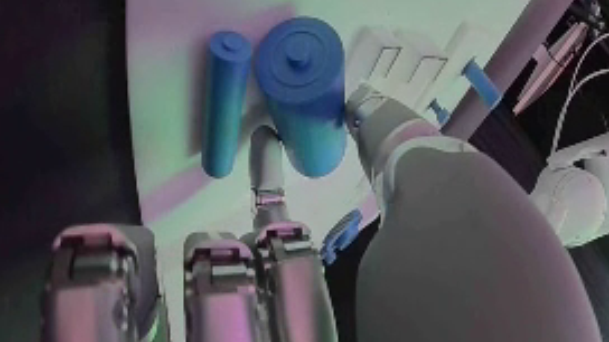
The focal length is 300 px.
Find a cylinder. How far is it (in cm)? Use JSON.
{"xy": [227, 52], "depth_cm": 8.6}
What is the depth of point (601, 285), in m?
2.026
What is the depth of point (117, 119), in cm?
8.7
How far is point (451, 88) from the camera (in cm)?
28.2
